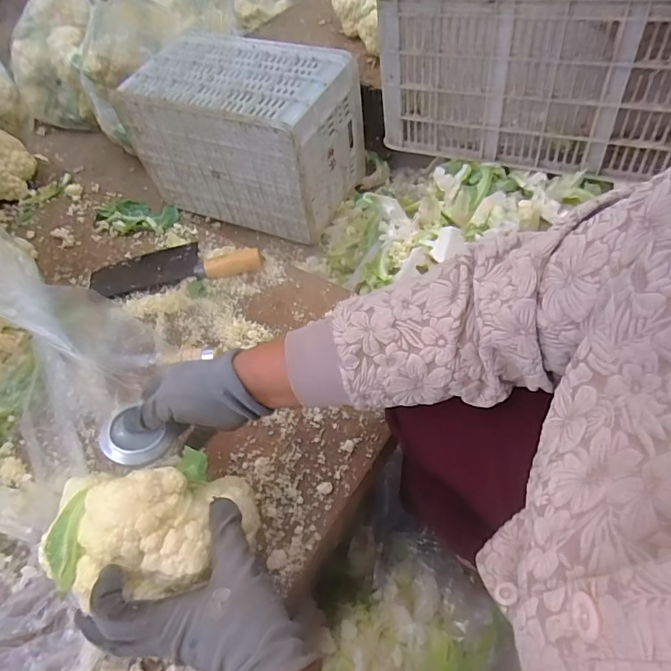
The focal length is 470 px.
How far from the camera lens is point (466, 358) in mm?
337

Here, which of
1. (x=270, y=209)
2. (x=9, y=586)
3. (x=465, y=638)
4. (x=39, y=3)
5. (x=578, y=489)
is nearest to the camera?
(x=578, y=489)

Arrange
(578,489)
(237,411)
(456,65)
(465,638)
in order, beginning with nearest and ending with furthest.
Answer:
1. (578,489)
2. (237,411)
3. (465,638)
4. (456,65)

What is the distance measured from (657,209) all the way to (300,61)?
0.943 m

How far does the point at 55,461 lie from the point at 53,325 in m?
0.141

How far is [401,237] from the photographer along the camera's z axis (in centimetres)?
74.3

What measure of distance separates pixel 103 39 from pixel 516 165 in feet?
3.291

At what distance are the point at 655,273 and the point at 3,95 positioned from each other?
1121 mm

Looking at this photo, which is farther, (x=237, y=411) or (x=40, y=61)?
(x=40, y=61)

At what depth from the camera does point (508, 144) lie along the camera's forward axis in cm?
76.2

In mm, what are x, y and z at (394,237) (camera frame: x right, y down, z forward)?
(95, -159, 753)

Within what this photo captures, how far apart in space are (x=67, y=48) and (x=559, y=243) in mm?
1548

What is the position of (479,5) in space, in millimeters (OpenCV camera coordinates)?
(191, -439, 620)

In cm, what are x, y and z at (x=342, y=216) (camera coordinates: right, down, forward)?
(1.7, -29.4, 115.2)

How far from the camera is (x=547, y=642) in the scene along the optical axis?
0.640ft

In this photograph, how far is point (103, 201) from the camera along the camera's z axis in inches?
31.75

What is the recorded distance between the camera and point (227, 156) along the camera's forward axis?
3.283 feet

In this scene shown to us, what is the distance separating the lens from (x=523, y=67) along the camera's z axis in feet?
2.163

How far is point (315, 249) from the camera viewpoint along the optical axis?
1118 millimetres

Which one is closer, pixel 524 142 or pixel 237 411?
pixel 237 411

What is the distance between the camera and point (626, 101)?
633mm

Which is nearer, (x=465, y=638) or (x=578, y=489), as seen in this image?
(x=578, y=489)

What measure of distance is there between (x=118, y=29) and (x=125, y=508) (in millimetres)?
1192
